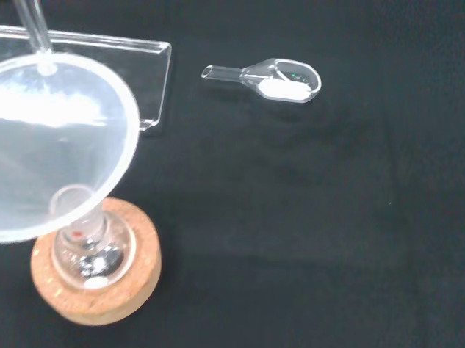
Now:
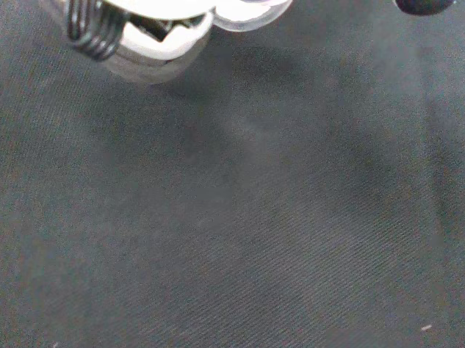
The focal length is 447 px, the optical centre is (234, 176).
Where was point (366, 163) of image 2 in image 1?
[368, 151]
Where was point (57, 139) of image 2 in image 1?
[265, 153]
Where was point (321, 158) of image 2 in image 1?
[351, 151]
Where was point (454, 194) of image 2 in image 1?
[403, 159]
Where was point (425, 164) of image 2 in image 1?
[391, 150]
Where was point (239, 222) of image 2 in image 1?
[325, 173]
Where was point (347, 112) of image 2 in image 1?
[359, 134]
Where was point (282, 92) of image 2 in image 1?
[334, 130]
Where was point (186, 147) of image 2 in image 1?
[304, 151]
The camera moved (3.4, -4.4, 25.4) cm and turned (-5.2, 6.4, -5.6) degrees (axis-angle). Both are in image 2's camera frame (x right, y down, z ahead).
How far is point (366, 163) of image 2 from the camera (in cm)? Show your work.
Match in image 1: (368, 151)
Lens distortion: small
Without the rotation = (368, 151) rotated by (5.2, -6.4, 5.6) degrees = (320, 122)
Disparity in x = 320 - 366 = -46 px
Pixels from centre = 320 - 234 = 86 px
Depth = (focal length × move right - pixels from centre × move ahead) / disparity = (447 × 3.4 - 86 × 25.4) / (-46) = (1519.8 - 2184.4) / (-46) = -664.6 / (-46) = 14.4 cm
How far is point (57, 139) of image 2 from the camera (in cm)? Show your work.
Match in image 1: (265, 153)
Lens distortion: small
Without the rotation = (265, 153) rotated by (5.2, -6.4, 5.6) degrees = (219, 113)
Disparity in x = 219 - 57 = 162 px
Pixels from centre = 219 - 234 = -15 px
Depth = (focal length × move right - pixels from centre × move ahead) / disparity = (447 × 3.4 - (-15) × 25.4) / 162 = (1519.8 - (-381)) / 162 = 1900.8 / 162 = 11.7 cm
